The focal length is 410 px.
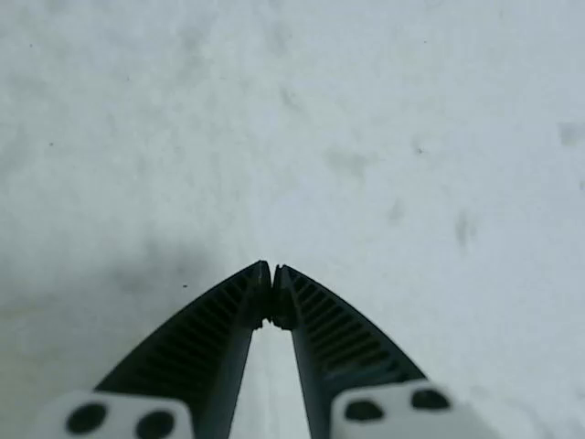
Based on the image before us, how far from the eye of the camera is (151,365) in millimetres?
87

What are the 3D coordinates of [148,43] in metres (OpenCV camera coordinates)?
(-0.045, -0.055, 0.135)

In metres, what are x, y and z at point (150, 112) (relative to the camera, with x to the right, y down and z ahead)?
(-0.043, -0.032, 0.132)

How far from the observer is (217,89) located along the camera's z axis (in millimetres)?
141

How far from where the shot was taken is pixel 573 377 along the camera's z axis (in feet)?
0.56

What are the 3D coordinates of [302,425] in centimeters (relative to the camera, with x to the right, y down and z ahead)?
(0.5, 6.8, 13.3)

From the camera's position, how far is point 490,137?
0.17 metres

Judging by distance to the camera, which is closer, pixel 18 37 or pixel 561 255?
pixel 18 37

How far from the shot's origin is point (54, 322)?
4.57 inches

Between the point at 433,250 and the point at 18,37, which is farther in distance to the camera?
the point at 433,250

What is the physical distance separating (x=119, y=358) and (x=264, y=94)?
0.10 meters

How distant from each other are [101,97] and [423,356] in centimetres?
13.9

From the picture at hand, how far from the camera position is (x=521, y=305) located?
0.17m

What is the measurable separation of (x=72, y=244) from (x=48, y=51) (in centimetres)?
5.9

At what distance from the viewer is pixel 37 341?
114mm

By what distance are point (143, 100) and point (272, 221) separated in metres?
0.06

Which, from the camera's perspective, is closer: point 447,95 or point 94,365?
point 94,365

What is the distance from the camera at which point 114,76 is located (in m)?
0.13

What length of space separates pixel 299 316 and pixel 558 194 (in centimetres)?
14.5

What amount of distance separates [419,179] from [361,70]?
0.155ft

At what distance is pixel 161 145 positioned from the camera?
13.2 centimetres
